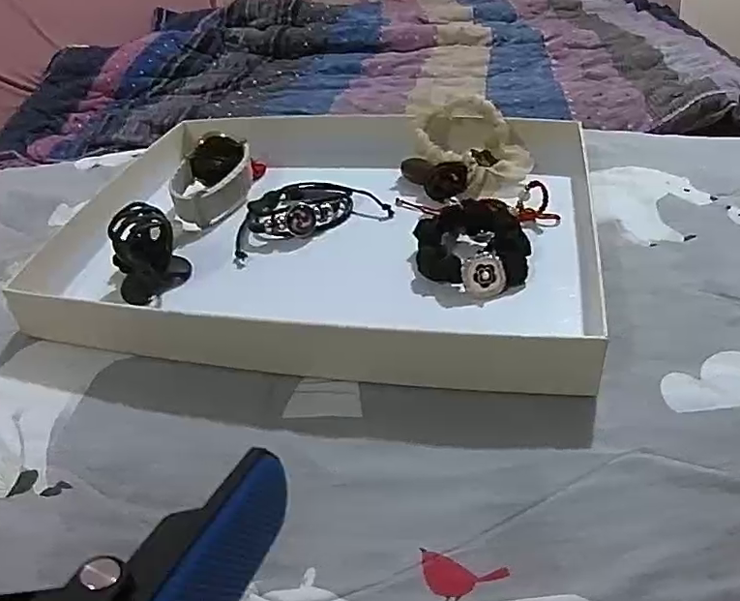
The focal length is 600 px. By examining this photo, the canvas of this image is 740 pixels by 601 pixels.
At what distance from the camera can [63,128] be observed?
1.442 metres

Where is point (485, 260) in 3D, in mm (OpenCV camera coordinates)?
(59, -20, 303)

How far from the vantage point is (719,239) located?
0.318 metres

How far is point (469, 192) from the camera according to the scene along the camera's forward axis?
1.272 ft

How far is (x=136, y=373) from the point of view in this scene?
29.3cm

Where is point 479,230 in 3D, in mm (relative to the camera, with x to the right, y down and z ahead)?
(61, -39, 328)

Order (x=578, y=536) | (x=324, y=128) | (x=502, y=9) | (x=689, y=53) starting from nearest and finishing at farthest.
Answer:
(x=578, y=536), (x=324, y=128), (x=689, y=53), (x=502, y=9)

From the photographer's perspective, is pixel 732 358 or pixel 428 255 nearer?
pixel 732 358

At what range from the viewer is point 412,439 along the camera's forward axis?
24.1 cm

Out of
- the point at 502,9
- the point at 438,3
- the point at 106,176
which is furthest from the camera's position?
the point at 438,3

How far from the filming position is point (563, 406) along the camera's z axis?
24.2cm

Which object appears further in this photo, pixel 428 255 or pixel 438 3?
pixel 438 3

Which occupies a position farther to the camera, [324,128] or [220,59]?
[220,59]

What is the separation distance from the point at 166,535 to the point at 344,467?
15.1 centimetres

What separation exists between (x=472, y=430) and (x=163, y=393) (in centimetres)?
15.0

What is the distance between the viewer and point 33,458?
0.828 feet

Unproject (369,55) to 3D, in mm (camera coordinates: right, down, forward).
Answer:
(-27, -669, 1556)

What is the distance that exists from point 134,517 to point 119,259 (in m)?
0.175

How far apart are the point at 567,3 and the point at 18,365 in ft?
7.534

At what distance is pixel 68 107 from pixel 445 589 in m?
1.722

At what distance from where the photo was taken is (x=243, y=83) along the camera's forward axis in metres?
1.452

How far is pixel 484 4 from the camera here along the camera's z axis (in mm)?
2002

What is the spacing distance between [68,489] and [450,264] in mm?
225
